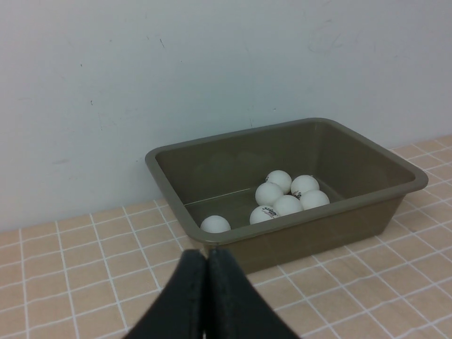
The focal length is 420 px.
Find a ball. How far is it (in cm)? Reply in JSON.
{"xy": [305, 184], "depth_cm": 60.9}
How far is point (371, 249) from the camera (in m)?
0.544
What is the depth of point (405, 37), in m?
0.667
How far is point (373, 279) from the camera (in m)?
0.498
